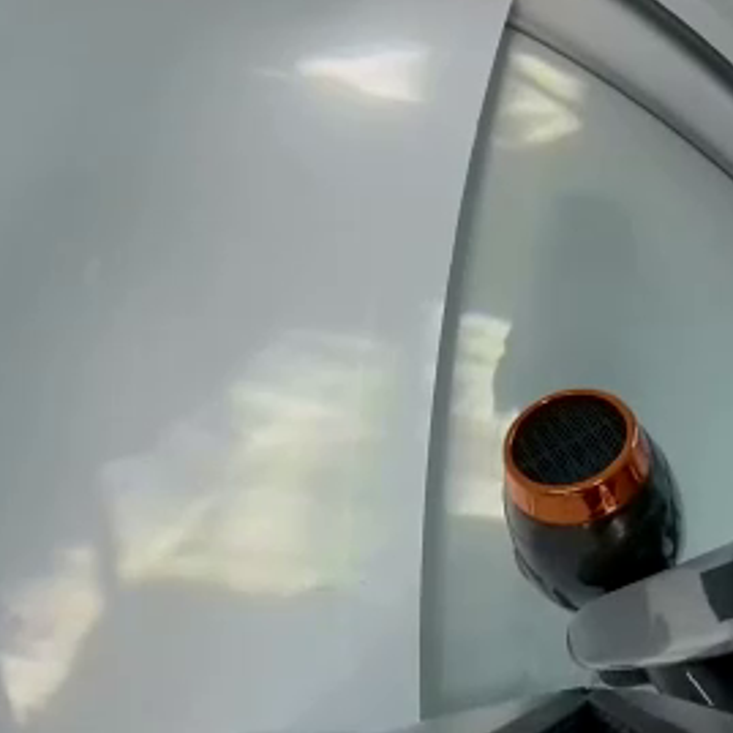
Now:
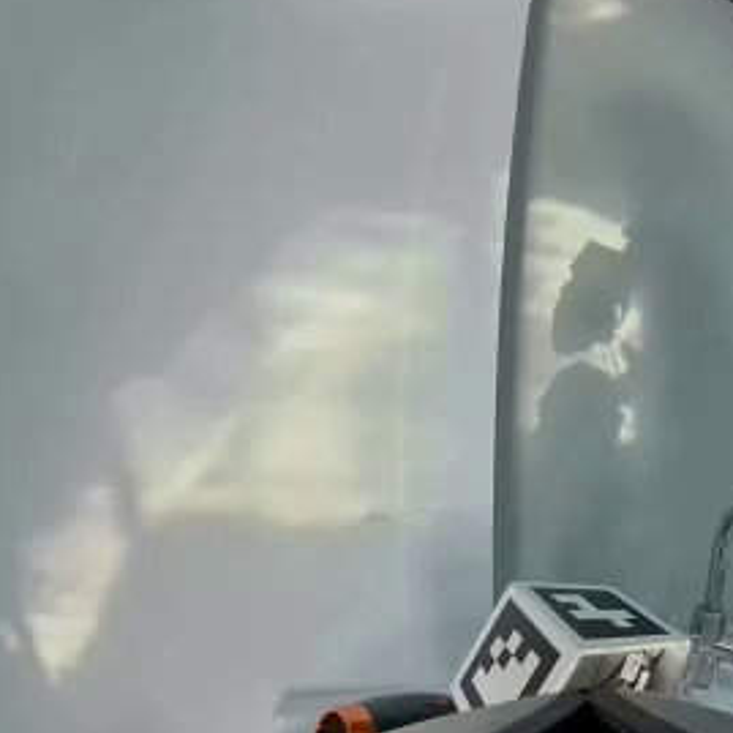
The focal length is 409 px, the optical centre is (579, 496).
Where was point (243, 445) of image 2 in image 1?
[214, 523]
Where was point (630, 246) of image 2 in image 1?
[548, 353]
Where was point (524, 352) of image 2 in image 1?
[451, 447]
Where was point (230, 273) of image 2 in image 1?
[209, 374]
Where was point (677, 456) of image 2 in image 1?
hidden
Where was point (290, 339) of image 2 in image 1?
[260, 436]
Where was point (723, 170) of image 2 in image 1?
[634, 282]
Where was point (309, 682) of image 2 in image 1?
[260, 729]
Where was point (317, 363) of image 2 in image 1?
[280, 458]
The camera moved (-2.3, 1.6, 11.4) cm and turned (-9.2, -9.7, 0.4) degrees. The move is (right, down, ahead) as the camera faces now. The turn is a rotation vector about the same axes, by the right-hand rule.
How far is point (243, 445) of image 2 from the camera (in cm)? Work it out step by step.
Match in image 1: (214, 523)
Lens distortion: too large to triangulate
Estimated depth ≈ 33.4 cm
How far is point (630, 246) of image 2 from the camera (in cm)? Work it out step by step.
Match in image 1: (548, 353)
Lens distortion: too large to triangulate
Estimated depth ≈ 67.5 cm
